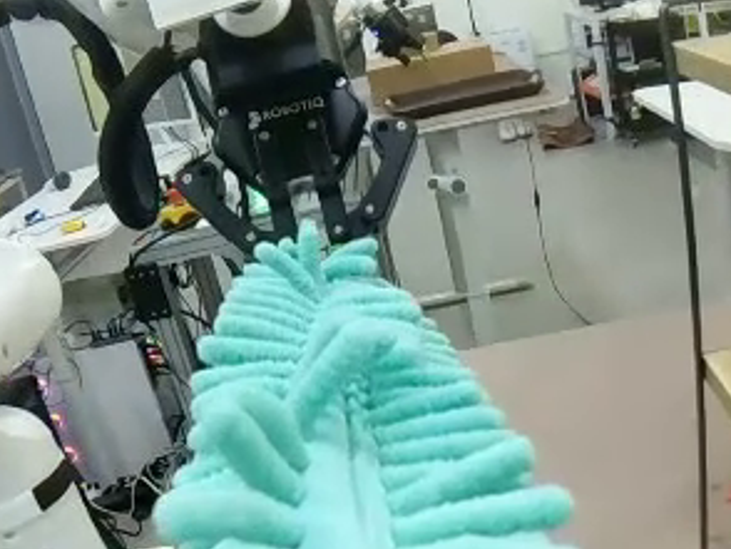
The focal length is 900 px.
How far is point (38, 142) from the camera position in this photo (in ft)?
18.34

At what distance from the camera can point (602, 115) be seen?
5.38 metres

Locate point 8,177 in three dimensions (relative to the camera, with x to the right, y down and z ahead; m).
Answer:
(-2.061, -0.599, 4.919)

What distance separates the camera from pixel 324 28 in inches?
17.71

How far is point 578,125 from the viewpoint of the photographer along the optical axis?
18.293 feet

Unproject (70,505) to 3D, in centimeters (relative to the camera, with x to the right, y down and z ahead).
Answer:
(-27.3, 21.1, 77.8)

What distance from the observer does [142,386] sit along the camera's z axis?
7.991 feet

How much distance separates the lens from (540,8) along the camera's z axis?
20.458 ft

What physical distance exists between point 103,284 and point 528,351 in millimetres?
1723

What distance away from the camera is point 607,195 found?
13.889 feet

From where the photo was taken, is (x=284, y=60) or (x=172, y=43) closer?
(x=284, y=60)

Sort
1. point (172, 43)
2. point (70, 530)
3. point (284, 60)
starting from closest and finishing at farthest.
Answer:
1. point (284, 60)
2. point (172, 43)
3. point (70, 530)

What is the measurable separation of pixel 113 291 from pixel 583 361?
179.4cm

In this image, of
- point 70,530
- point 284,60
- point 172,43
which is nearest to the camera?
point 284,60

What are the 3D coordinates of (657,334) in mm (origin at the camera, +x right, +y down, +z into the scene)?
(297, 56, 876)

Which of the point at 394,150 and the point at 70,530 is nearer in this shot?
the point at 394,150

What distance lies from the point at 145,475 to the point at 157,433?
13.0 cm

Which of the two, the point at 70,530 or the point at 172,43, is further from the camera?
the point at 70,530

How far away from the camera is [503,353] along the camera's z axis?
914 millimetres

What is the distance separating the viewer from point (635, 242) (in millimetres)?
3571

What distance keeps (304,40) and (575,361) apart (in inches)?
20.67

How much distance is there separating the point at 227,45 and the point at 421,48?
2.00m

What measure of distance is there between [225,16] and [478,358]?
57.8cm
